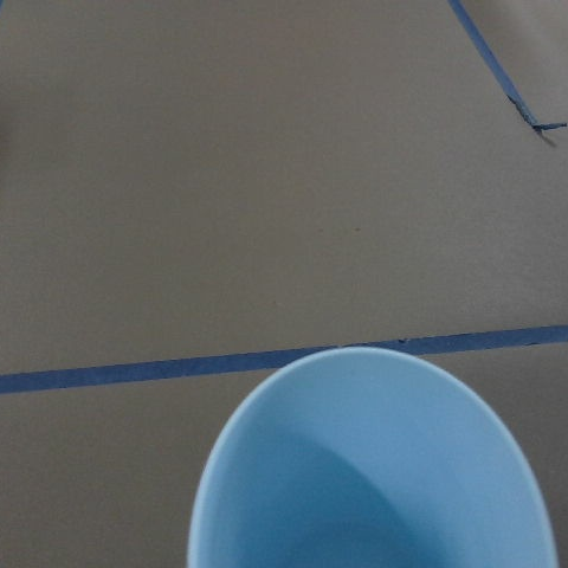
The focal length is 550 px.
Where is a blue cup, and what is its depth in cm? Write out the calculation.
Pixel: (362, 458)
Edges: (210, 457), (523, 457)
Size in pixels = 523 − 210 = 313 px
True size ≈ 9.4 cm
Distance from the camera = focal length × true size ÷ size in pixels = 550 × 9.4 ÷ 313 = 16.5 cm
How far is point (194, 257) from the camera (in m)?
0.300
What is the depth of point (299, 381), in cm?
16.1
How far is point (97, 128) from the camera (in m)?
0.363
